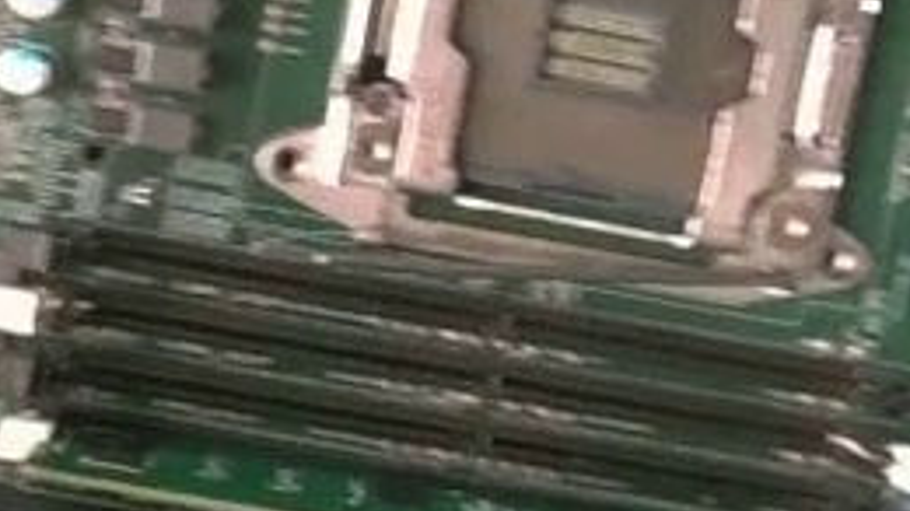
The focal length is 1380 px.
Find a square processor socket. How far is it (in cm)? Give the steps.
Pixel: (607, 33)
Edges: (350, 3), (857, 91)
Apparent size = √((857 - 350)² + (91 - 3)²) = 515 px
True size ≈ 8.4 cm
Depth = focal length × true size / apparent size = 1380 × 8.4 / 515 = 22.5 cm
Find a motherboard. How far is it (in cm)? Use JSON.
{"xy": [498, 33], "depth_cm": 22.7}
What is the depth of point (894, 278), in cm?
23.3
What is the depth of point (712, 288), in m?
0.232
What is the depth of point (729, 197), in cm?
22.8
